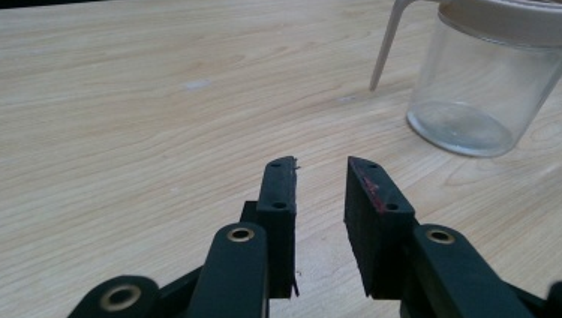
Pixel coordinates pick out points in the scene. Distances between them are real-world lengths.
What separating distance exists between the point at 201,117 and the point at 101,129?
0.067m

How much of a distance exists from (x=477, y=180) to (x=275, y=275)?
170 millimetres

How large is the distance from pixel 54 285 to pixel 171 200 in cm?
6.2

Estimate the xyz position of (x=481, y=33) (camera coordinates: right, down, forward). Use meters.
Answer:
(0.108, -0.067, 0.172)

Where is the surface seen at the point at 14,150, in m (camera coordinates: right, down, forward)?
(-0.165, -0.005, 0.204)

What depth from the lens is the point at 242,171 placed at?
196 millimetres

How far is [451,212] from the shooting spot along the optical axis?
6.96 inches

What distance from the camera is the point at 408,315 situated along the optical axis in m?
0.070

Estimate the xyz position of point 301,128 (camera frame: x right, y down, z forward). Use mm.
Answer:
(15, -22, 233)

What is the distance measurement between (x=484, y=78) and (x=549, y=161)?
0.281 feet

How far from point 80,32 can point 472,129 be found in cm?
38.6

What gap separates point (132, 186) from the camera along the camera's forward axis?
184 mm

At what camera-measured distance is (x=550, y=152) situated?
221 mm

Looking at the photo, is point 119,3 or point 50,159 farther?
point 119,3

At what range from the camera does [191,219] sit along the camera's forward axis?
6.59 inches

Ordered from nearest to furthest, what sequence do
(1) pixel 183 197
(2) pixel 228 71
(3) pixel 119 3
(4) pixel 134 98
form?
1. (1) pixel 183 197
2. (4) pixel 134 98
3. (2) pixel 228 71
4. (3) pixel 119 3

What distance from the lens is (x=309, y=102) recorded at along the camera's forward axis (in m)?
0.261

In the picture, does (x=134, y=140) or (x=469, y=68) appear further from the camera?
(x=134, y=140)

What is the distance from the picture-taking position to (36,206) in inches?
6.74

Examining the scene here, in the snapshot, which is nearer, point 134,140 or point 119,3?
point 134,140

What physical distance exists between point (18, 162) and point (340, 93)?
8.96 inches

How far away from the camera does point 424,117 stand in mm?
221

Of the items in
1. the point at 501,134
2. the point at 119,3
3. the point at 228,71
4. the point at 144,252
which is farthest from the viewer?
the point at 119,3
